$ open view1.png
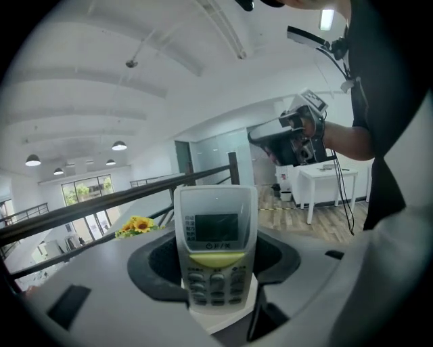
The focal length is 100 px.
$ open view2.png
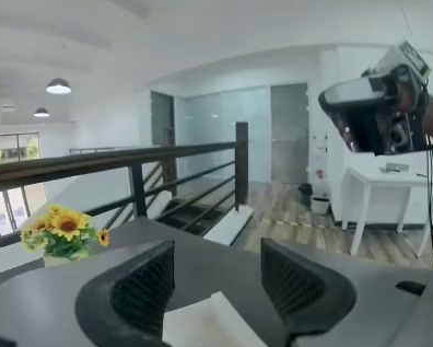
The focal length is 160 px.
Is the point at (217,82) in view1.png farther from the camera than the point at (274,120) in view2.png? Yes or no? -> No.
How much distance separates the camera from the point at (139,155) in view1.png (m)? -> Approx. 5.13 meters.
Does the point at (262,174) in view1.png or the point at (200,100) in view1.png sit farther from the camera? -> The point at (262,174) in view1.png.
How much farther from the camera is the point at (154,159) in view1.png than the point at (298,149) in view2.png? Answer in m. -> 0.67 meters.
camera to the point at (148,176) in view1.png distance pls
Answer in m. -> Approx. 5.09 meters.
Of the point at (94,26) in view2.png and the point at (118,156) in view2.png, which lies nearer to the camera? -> The point at (118,156) in view2.png.
